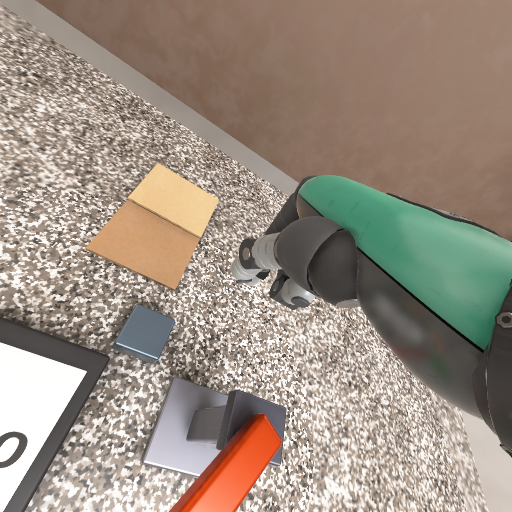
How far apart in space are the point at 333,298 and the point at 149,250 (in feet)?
1.044

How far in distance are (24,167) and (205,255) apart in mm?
258

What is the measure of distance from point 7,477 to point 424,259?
308 millimetres

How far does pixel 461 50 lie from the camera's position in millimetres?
462

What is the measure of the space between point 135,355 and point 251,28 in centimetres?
59.9

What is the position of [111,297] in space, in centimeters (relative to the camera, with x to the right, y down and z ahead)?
(-17.4, 5.0, 31.1)

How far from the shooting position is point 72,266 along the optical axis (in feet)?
1.001

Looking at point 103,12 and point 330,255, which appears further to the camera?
point 103,12

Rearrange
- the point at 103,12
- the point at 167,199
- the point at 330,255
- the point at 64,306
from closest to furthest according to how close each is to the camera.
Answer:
the point at 330,255 → the point at 64,306 → the point at 167,199 → the point at 103,12

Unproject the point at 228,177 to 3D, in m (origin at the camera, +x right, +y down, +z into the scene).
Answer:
(-0.058, -0.164, 0.541)

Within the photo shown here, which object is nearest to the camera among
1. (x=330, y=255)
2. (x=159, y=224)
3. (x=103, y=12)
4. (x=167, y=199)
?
(x=330, y=255)

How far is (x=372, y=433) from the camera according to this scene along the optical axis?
41.0 centimetres

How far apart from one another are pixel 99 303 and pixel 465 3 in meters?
0.711

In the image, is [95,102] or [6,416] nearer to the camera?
[6,416]

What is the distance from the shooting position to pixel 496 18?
42.6 centimetres

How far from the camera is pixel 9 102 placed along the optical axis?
0.367m

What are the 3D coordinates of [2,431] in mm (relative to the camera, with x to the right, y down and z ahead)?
(-198, 137, 202)

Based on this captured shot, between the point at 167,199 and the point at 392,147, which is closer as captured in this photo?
the point at 167,199

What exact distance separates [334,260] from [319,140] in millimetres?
617

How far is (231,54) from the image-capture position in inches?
21.00

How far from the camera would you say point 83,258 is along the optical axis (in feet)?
1.036

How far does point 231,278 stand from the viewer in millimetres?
417

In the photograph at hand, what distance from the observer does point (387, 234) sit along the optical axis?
0.082 meters
